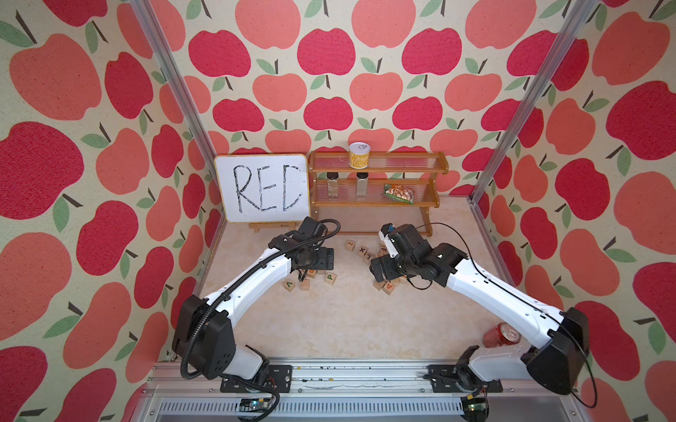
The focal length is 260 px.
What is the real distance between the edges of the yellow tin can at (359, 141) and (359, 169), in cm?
9.9
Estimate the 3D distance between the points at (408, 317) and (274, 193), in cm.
67.0
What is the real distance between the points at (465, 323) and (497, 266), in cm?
29.8
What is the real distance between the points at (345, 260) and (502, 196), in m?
0.702
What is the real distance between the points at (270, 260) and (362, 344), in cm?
46.6
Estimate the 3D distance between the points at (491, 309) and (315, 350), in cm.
53.8
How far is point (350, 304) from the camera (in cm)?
90.0
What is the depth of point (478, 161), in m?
1.106
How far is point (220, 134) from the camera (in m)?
1.018
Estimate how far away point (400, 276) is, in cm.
70.1
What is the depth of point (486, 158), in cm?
109.9
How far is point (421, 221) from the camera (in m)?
1.155
